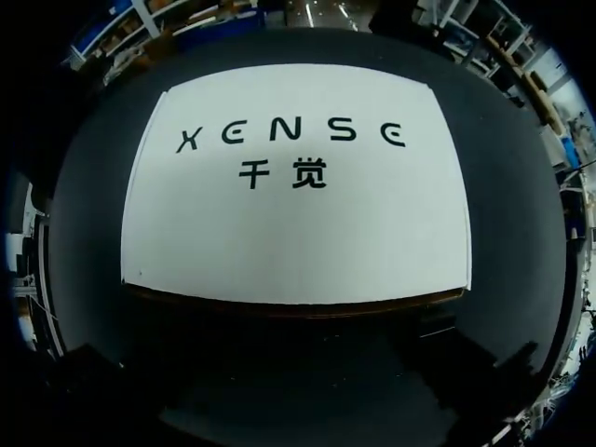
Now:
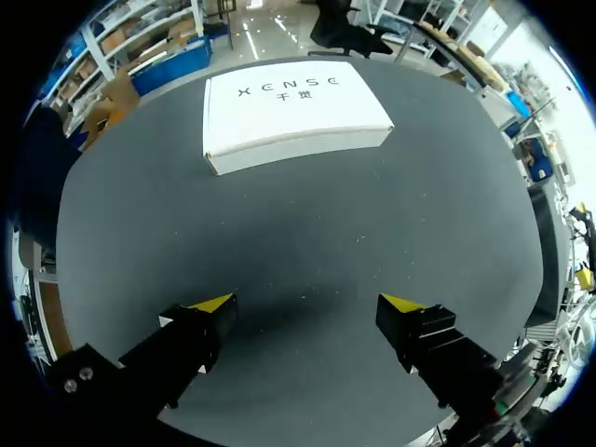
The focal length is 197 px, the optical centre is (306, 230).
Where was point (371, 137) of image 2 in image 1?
hidden
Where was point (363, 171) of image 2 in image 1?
hidden
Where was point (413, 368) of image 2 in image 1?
on the gripper
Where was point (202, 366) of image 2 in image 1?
on the gripper
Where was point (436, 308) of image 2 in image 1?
on the gripper
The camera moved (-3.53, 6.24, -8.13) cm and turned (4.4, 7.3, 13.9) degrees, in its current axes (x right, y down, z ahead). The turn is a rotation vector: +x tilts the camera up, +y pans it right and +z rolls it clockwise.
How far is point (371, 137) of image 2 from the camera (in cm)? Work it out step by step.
Same point in image 1: hidden, so can't triangulate
Depth ≈ 20.5 cm
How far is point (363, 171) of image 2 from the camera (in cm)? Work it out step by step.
Same point in image 1: hidden, so can't triangulate
Depth ≈ 21.6 cm
